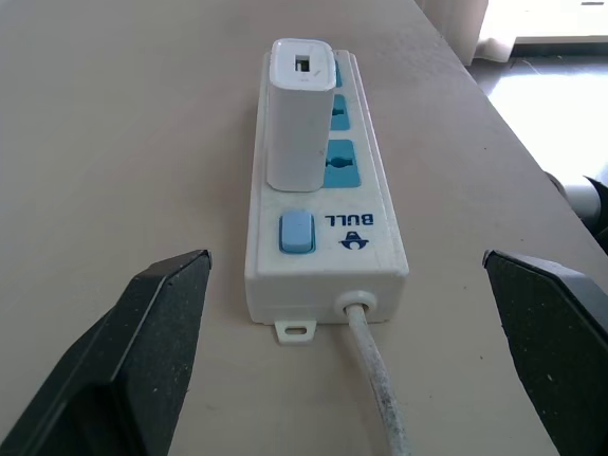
Query: The charger at pixel [299, 114] — depth?
Result: 14.4 centimetres
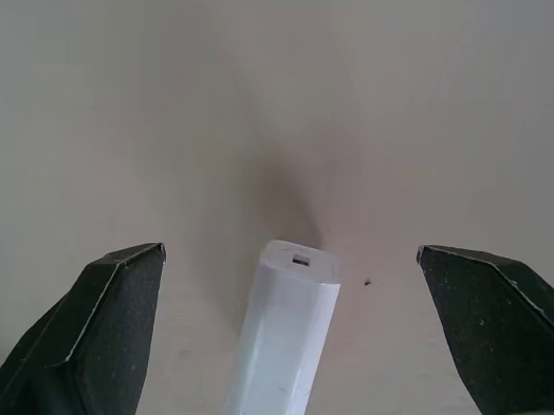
Query: Point [142, 268] — depth?
Result: 8.7 centimetres
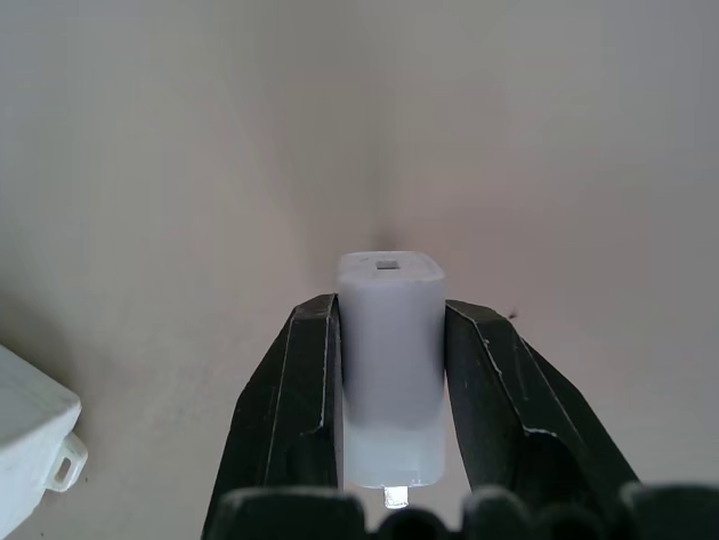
Query: The white charger at pixel [390, 361] — depth?
Result: 9.1 centimetres
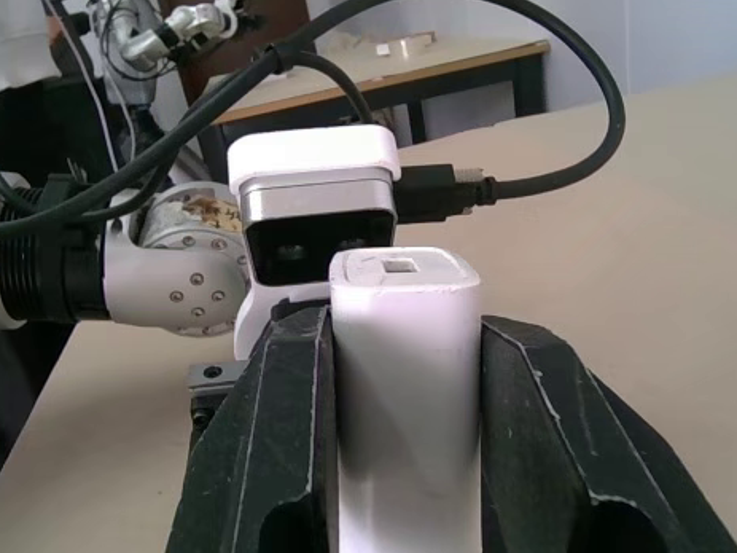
Query: The charger at pixel [408, 397] — depth?
Result: 8.8 centimetres
